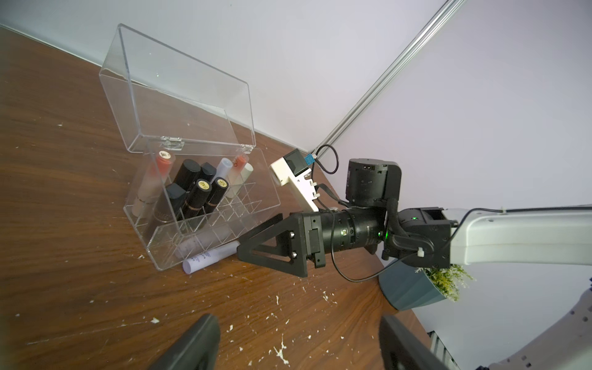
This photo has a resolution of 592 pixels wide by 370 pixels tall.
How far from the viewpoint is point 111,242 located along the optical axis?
22.2 centimetres

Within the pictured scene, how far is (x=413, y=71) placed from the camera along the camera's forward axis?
687 millimetres

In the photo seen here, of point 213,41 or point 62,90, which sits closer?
point 62,90

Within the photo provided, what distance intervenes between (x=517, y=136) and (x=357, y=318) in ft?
1.932

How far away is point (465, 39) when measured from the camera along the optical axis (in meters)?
0.606

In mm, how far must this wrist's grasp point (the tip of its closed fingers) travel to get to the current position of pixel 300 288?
286

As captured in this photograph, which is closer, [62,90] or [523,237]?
[523,237]

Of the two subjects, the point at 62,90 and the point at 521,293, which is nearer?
the point at 62,90

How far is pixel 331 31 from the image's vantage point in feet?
1.776

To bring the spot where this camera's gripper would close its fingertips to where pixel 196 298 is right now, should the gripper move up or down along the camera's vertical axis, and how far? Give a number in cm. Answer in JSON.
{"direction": "down", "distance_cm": 5.5}

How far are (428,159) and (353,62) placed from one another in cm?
36.4

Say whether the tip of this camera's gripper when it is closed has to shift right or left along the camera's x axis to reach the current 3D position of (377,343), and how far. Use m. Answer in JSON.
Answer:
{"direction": "right", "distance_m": 0.161}

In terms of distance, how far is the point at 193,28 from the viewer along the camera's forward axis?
41.8 cm

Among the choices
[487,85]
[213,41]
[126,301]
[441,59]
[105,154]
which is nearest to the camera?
[126,301]

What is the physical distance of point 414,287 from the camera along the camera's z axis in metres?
0.501

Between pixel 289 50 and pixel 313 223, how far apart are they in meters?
0.483

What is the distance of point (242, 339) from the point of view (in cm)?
25.0

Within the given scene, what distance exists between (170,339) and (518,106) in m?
0.840

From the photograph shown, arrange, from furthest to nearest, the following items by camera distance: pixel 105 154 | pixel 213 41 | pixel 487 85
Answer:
1. pixel 487 85
2. pixel 213 41
3. pixel 105 154

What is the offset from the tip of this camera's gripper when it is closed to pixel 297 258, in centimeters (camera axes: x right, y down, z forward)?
(0.1, 0.9, 13.4)

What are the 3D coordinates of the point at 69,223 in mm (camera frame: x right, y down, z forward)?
(-229, 20, 209)

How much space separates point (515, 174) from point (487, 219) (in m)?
0.448

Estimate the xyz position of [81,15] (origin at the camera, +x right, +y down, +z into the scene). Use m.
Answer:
(-0.354, -0.288, 0.345)

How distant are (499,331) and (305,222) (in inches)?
26.54

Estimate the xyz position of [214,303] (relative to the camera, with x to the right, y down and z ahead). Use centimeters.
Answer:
(-10.0, 11.6, 25.4)

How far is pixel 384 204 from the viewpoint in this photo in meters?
0.271

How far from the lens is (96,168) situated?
0.259m
